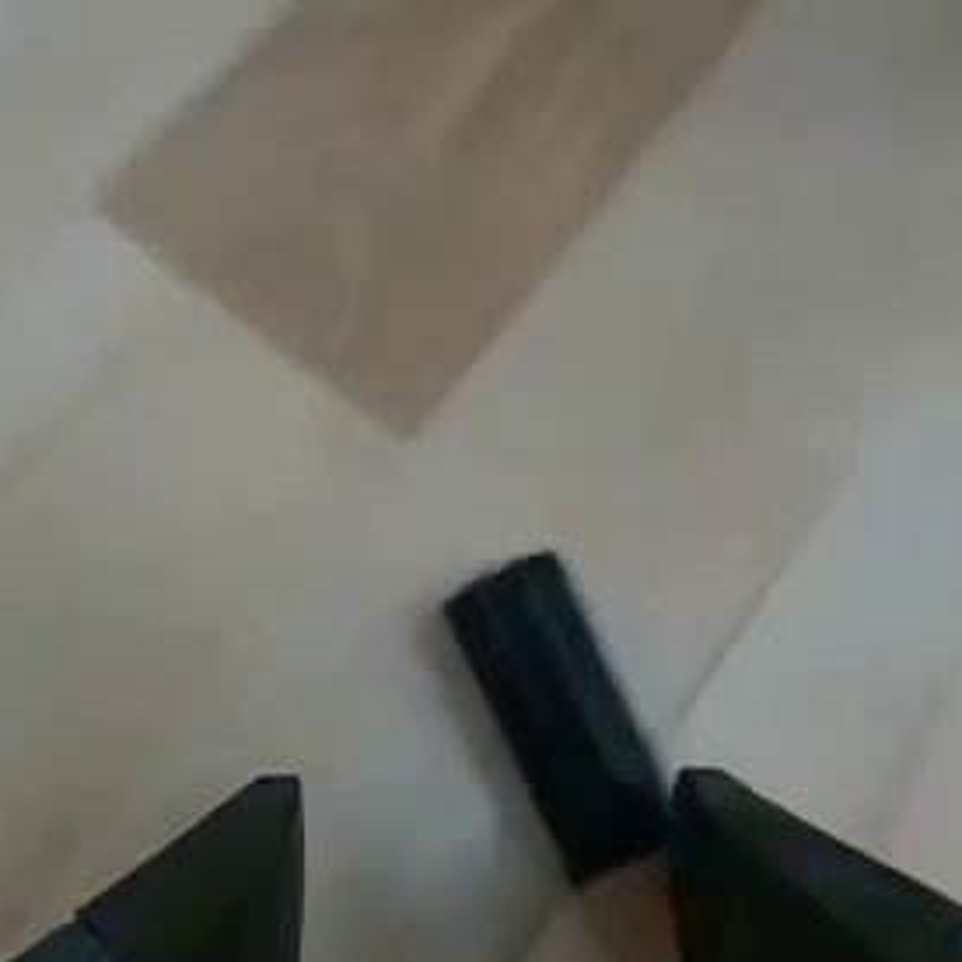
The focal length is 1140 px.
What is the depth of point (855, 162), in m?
0.149
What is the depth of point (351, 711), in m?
0.122
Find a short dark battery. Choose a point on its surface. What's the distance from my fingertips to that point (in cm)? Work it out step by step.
Where the fingertips would meet: at (484, 828), depth ≈ 10.9 cm
Short dark battery: at (561, 715), depth ≈ 12.1 cm
Ahead = object depth - fingertip depth = 12.1 - 10.9 = 1.2 cm
Right of the fingertips ≈ 0.9 cm
Down from the fingertips ≈ -1.0 cm
Distance = sqrt(ahead^2 + right^2 + down^2) = sqrt(1.2^2 + 0.9^2 + (-1.0)^2) = 1.8 cm
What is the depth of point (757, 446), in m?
0.137
